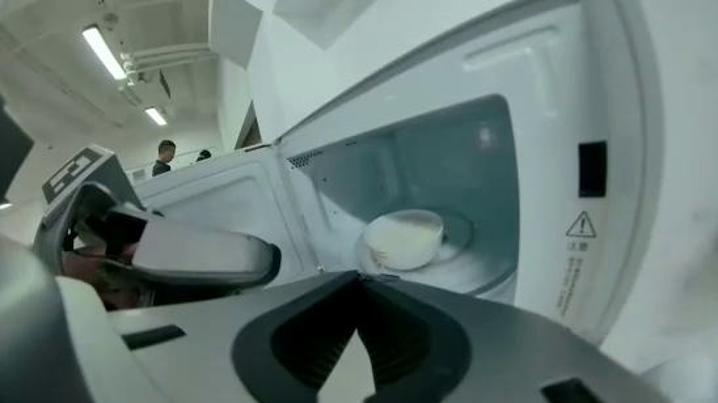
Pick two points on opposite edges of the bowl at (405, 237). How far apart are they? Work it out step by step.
Physical size ~ 9.1 cm
Edges: (363, 240), (442, 240)
Size in the image = 442 - 363 = 79 px
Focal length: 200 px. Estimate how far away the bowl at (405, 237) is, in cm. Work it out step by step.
Distance from the camera = focal length * physical size / size in the image = 200 * 9.1 / 79 = 23.0 cm
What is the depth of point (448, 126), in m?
0.340
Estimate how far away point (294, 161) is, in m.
0.290
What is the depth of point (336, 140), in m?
0.170
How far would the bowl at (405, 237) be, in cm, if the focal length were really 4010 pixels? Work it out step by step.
Distance from the camera = focal length * physical size / size in the image = 4010 * 9.1 / 79 = 461.9 cm
